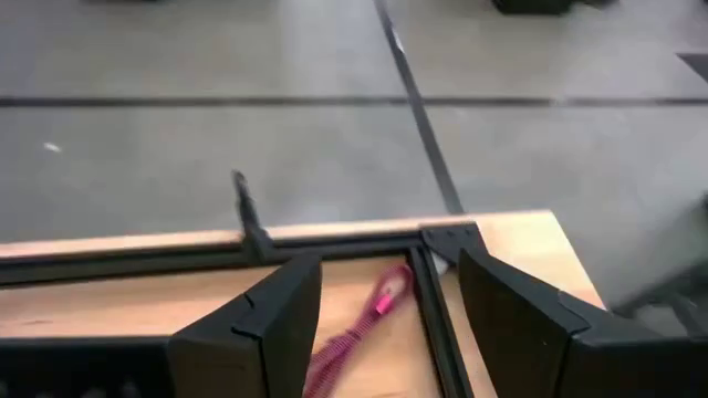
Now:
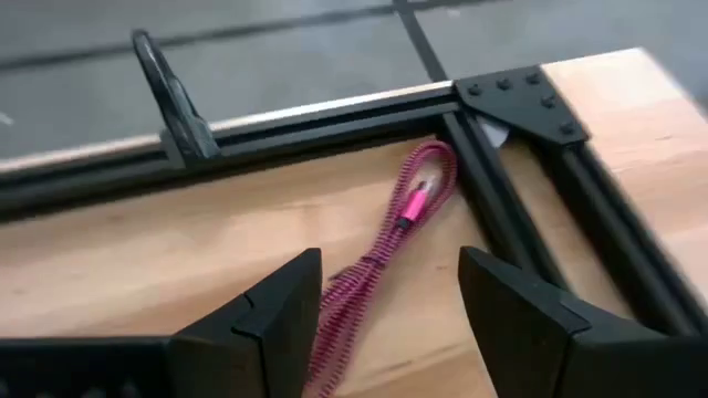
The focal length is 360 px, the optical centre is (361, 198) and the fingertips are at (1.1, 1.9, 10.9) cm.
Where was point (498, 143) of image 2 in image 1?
[440, 272]
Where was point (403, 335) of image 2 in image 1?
[367, 382]
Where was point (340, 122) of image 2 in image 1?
[347, 243]
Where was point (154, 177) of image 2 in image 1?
[226, 264]
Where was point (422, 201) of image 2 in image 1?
[388, 301]
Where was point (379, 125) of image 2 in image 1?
[370, 249]
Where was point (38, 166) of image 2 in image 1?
[154, 248]
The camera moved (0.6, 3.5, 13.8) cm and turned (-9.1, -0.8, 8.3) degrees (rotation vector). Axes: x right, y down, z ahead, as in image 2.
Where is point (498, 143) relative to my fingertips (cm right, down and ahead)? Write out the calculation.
Match in image 1: (440, 272)
Lens distortion: small
With the camera's turn undone = (440, 272) rotated by (9.1, 0.8, -8.3) degrees = (450, 202)
Disparity in y = 202 − 143 = 59 px
Pixels from centre = 202 − 198 = 4 px
Depth = (focal length × move down − pixels from centre × move ahead) ÷ disparity = (360 × 3.5 − 4 × 13.8) ÷ 59 = (1260 − 55.2) ÷ 59 = 1204.8 ÷ 59 = 20.4 cm
Right of the camera = (x − centre x) × depth ÷ focal length = (498 − 361) × 20.4 ÷ 360 = 7.8 cm
Down from the camera = (y − centre y) × depth ÷ focal length = (143 − 198) × 20.4 ÷ 360 = -3.1 cm
Offset = (right, down, depth) − fingertips = (7.8, -3.1, 20.4) − (1.1, 1.9, 10.9) = (6.7, -5.0, 9.5) cm
Would the fingertips close on that exact spot? no
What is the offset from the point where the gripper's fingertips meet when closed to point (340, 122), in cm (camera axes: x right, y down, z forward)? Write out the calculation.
Match in image 1: (347, 243)
Lens distortion: small
With the camera's turn undone = (347, 243) rotated by (9.1, 0.8, -8.3) degrees = (355, 187)
Disparity in y = 187 − 122 = 65 px
Pixels from centre = 187 − 198 = -11 px
Depth = (focal length × move down − pixels from centre × move ahead) ÷ disparity = (360 × 3.5 − (-11) × 13.8) ÷ 65 = (1260 − (-151.8)) ÷ 65 = 1411.8 ÷ 65 = 21.7 cm
Right of the camera = (x − centre x) × depth ÷ focal length = (340 − 361) × 21.7 ÷ 360 = -1.3 cm
Down from the camera = (y − centre y) × depth ÷ focal length = (122 − 198) × 21.7 ÷ 360 = -4.6 cm
Offset = (right, down, depth) − fingertips = (-1.3, -4.6, 21.7) − (1.1, 1.9, 10.9) = (-2.4, -6.5, 10.8) cm
Would the fingertips close on that exact spot? no
